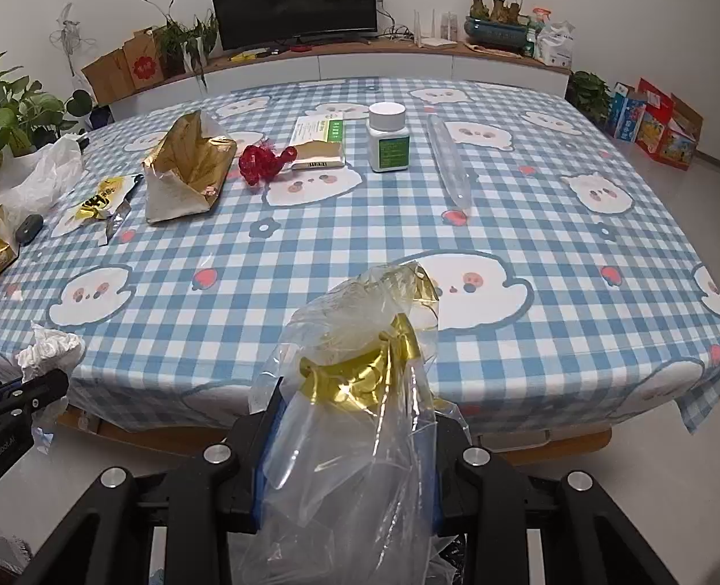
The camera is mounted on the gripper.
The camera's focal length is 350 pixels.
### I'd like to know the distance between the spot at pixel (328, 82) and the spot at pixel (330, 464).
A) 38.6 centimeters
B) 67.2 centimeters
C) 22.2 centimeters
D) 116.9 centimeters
B

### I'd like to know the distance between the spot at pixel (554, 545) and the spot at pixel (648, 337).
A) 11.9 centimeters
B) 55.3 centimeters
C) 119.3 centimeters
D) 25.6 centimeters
D

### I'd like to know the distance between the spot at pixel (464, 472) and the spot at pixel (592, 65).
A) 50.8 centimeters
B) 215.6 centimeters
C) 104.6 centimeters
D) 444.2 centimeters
B

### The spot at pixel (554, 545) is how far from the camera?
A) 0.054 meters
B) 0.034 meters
A

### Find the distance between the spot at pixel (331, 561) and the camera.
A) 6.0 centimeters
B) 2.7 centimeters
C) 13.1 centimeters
A

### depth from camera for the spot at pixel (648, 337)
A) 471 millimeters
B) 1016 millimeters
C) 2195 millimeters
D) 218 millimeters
D

